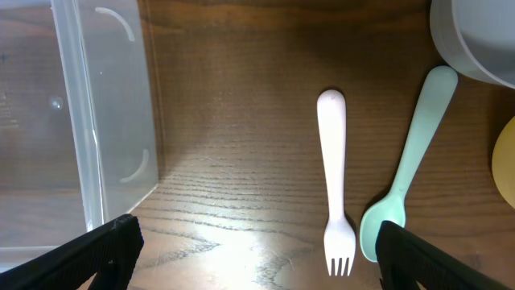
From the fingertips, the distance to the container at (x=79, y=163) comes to 21.3 centimetres.
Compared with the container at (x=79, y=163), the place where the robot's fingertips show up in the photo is lower.
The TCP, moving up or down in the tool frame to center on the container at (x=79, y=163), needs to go 4.3 centimetres down.
